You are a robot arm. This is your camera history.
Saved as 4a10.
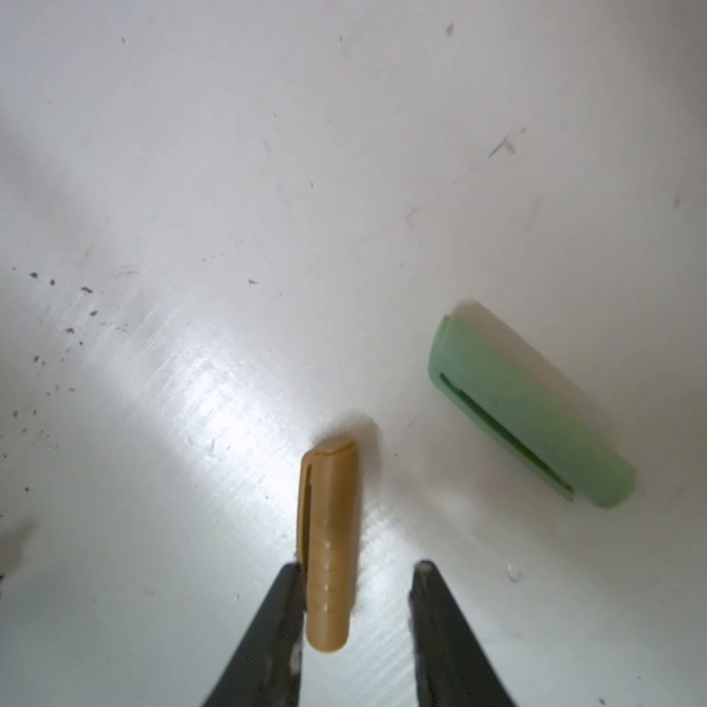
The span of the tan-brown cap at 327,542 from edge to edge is 1.8 cm.
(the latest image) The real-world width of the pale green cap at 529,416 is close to 1.8 cm.
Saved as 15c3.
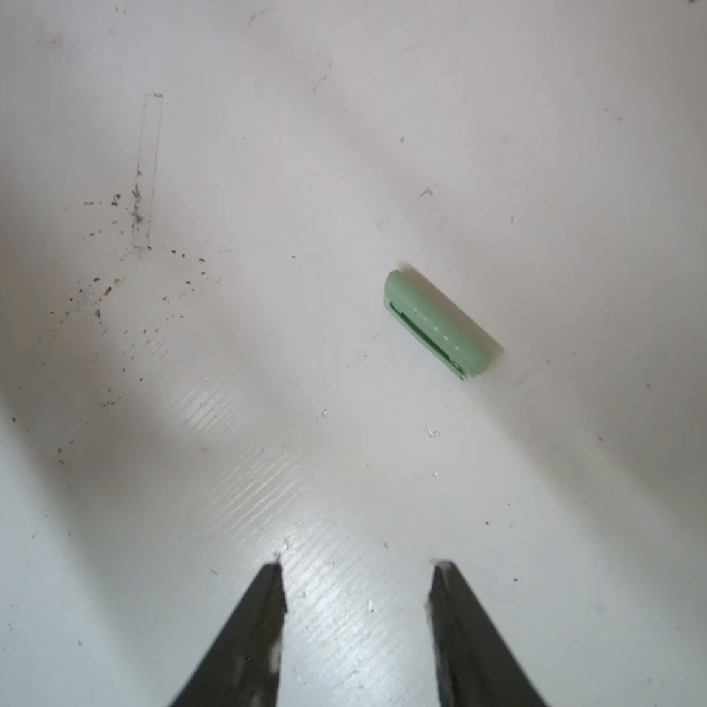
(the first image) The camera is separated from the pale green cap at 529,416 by 9.9 cm.
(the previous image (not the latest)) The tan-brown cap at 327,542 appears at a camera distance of 11.2 cm.
